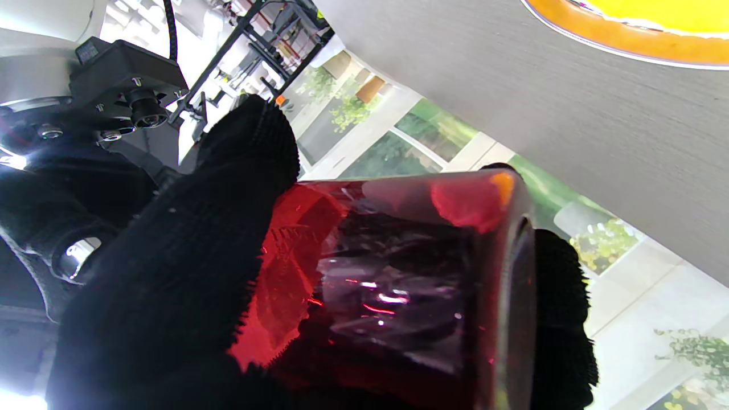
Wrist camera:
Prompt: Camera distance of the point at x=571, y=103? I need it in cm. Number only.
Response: 31.1

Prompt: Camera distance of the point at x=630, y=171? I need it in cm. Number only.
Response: 32.0

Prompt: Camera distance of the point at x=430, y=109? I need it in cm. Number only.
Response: 67.6

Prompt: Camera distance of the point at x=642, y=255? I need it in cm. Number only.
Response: 39.6

